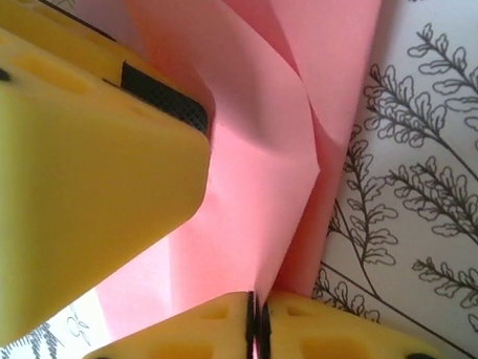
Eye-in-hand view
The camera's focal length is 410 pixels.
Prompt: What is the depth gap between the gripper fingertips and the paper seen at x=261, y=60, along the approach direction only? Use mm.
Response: Close to 13 mm.

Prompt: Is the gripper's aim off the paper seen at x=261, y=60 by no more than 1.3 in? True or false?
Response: false

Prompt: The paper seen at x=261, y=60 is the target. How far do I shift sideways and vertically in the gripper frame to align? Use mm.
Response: Go 1 mm to the right and 54 mm up.

